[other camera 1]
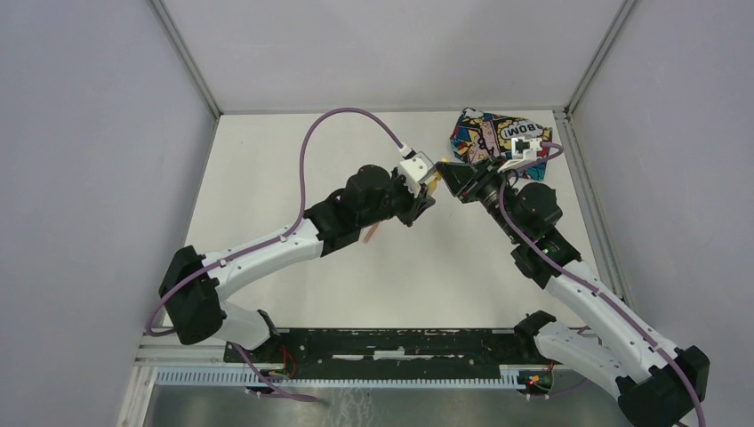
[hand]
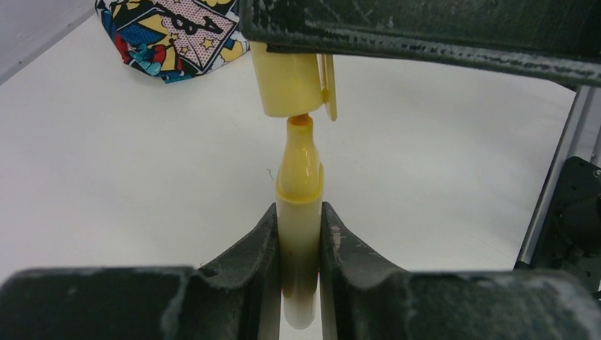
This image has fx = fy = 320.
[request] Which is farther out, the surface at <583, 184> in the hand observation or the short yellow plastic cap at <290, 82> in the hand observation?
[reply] the surface at <583, 184> in the hand observation
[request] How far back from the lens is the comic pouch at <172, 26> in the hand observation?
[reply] 45.2 cm
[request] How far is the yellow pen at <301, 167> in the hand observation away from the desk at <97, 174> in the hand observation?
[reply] 40.2 cm
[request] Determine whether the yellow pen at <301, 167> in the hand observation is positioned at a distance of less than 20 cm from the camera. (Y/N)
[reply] Y
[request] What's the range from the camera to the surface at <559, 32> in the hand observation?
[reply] 5.9 cm
